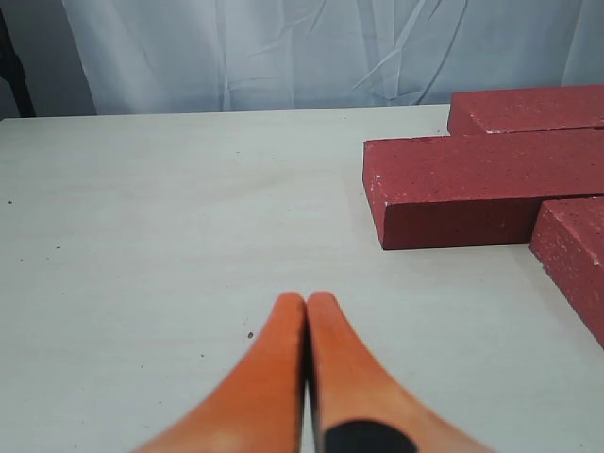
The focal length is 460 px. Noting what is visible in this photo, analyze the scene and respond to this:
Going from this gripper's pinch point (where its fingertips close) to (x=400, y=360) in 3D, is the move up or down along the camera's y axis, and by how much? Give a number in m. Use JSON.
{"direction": "down", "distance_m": 0.071}

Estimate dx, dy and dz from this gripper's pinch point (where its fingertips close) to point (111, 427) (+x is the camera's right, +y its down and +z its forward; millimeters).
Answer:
(-113, 99, 157)

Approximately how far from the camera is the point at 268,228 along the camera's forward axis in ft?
1.436

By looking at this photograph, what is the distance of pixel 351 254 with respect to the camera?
1.321 feet

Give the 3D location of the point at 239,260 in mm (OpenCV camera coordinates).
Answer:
(-53, 47, 400)

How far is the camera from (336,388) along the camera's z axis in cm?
7.4

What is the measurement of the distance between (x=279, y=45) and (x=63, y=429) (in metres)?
0.556

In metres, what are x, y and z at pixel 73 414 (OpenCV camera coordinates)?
(-0.138, 0.127, 0.284)

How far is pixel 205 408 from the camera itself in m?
0.069

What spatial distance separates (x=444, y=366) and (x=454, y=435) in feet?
0.871

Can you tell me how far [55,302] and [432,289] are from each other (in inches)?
11.61

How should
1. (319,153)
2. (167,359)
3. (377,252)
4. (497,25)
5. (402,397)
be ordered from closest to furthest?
(402,397) < (167,359) < (377,252) < (319,153) < (497,25)

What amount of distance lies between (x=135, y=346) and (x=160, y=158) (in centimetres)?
29.3

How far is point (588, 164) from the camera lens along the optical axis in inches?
16.44

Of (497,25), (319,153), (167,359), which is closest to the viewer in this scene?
(167,359)

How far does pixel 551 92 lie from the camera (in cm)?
56.4

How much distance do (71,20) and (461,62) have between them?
0.566m

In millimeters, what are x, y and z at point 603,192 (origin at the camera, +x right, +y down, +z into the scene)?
(245, -10, 380)

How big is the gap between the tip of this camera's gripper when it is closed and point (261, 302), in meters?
0.244

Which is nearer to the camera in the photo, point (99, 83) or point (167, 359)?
point (167, 359)

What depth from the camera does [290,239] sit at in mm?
423

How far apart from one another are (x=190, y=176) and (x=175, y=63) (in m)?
0.249

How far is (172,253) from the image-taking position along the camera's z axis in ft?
1.350

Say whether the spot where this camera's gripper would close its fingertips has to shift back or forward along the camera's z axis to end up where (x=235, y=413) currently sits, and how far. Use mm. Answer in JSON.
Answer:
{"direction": "back", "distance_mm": 53}

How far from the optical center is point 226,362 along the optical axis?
312 mm

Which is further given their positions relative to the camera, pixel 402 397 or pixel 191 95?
pixel 191 95

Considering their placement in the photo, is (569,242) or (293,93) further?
(293,93)
